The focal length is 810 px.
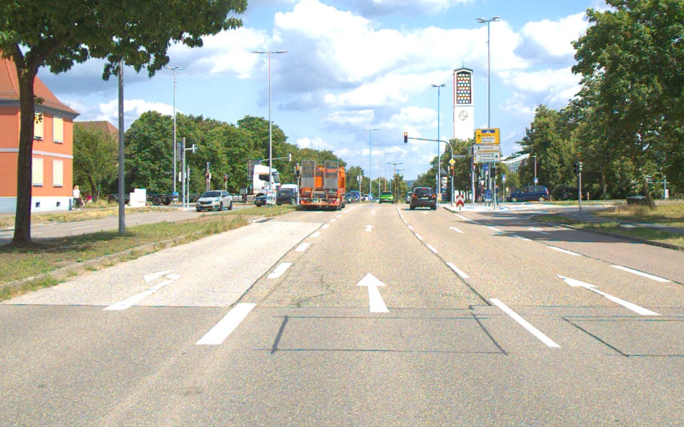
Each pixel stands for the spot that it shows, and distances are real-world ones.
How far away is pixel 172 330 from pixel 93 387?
2558mm

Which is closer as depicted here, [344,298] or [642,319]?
[642,319]

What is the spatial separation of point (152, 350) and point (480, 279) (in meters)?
7.74

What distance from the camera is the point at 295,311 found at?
33.9 feet

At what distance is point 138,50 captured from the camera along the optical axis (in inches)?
775

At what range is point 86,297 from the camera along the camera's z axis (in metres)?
11.6

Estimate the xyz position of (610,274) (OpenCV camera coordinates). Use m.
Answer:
(5.18, 1.13, 15.36)

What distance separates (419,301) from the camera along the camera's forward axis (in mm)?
11214

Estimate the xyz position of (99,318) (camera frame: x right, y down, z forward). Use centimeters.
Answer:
(-286, 118, 972)

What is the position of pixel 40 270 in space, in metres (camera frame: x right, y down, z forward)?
(-4.97, 0.90, 13.63)

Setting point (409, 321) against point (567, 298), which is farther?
point (567, 298)

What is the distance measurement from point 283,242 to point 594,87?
26.1 metres

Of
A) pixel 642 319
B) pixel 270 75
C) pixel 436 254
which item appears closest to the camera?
pixel 642 319

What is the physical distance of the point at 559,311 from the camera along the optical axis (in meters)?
10.5

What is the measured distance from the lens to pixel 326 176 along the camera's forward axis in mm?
52910

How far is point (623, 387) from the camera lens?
20.7ft

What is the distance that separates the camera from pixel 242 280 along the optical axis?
45.5 feet

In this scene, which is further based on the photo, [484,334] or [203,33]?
[203,33]

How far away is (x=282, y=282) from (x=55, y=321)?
4.84 m

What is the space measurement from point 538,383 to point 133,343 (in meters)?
4.01

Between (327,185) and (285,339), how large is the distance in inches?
1756

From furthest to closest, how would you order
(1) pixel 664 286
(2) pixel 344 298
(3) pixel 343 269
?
(3) pixel 343 269
(1) pixel 664 286
(2) pixel 344 298

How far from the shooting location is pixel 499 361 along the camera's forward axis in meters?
7.37
